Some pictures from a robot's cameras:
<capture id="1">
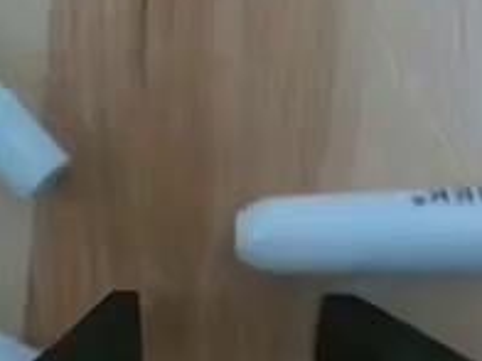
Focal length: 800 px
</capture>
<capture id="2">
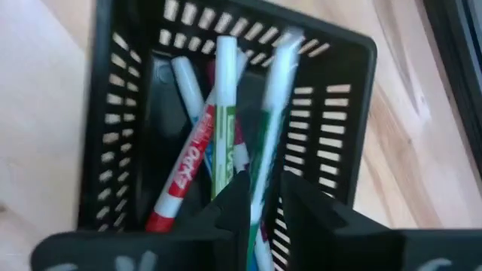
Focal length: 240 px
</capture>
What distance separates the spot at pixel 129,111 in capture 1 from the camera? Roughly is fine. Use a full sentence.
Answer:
The depth at the spot at pixel 129,111 in capture 1 is 10 cm.
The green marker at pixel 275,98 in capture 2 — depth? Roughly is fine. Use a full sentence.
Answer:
The green marker at pixel 275,98 in capture 2 is at a depth of 12 cm.
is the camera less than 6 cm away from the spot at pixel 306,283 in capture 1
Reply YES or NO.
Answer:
NO
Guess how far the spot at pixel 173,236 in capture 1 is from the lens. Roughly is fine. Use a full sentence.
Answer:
Relative to the camera, the spot at pixel 173,236 in capture 1 sits at a depth of 10 cm.
